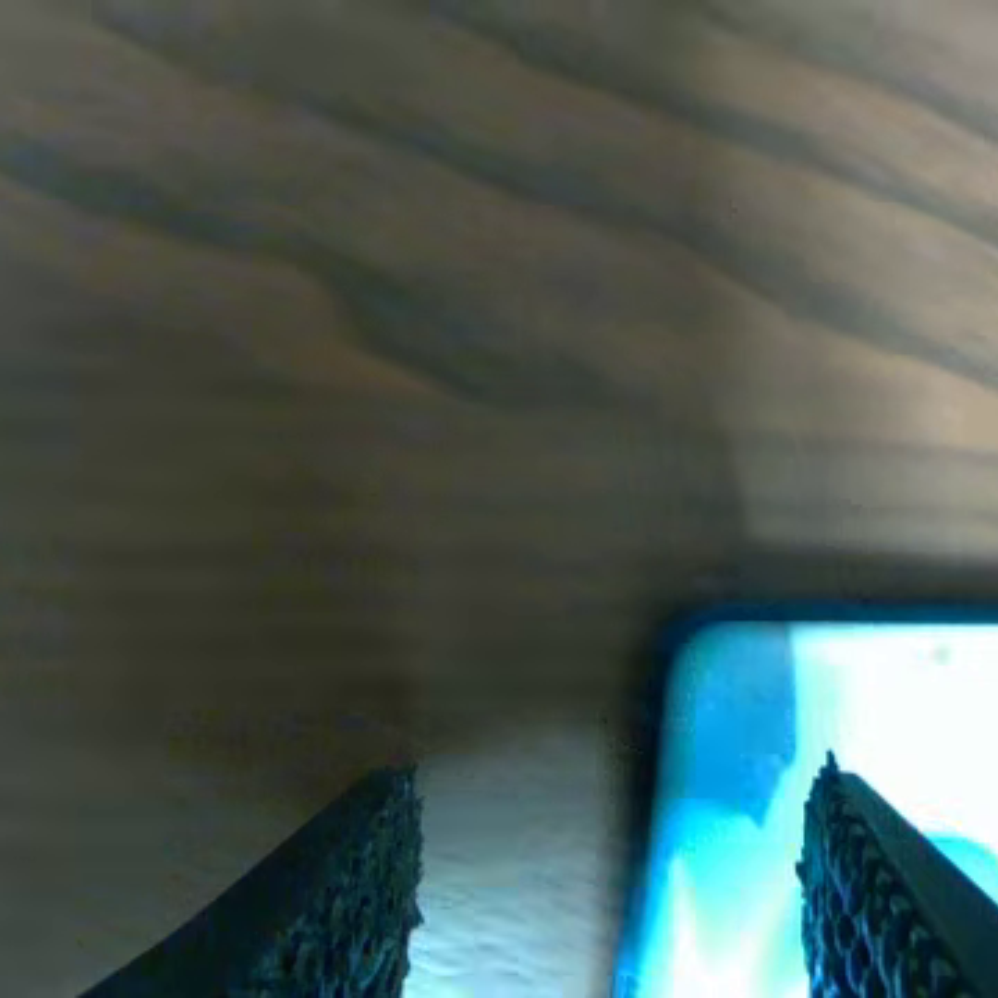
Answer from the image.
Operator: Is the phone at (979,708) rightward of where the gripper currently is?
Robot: Yes.
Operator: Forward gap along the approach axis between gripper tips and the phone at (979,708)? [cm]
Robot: Around 2.2 cm forward.
